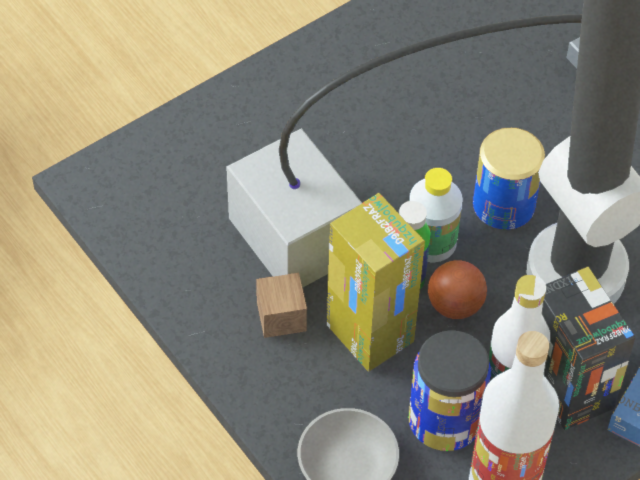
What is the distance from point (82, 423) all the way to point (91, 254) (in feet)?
2.56

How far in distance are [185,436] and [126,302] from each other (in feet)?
2.54

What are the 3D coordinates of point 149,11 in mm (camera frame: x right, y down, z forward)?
(-310, -415, 3394)

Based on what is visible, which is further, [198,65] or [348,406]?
[198,65]

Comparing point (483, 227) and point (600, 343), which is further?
point (483, 227)

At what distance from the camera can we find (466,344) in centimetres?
197.0

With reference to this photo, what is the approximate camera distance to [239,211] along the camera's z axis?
216.5 cm

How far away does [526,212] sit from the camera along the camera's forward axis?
86.26 inches

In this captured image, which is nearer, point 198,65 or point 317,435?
point 317,435

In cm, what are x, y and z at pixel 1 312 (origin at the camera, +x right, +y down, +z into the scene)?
(-51.7, 11.8, 303.3)

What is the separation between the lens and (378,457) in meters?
2.04

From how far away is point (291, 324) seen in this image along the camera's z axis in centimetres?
211.3

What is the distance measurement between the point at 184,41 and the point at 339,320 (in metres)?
1.36

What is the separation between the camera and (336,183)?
2.12 metres

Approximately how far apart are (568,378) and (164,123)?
0.62 meters

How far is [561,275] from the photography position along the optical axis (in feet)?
7.00

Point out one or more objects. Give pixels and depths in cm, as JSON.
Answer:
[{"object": "bottle", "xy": [517, 417], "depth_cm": 183.8}, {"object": "cube", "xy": [281, 305], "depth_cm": 209.3}]

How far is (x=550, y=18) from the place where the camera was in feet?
6.87
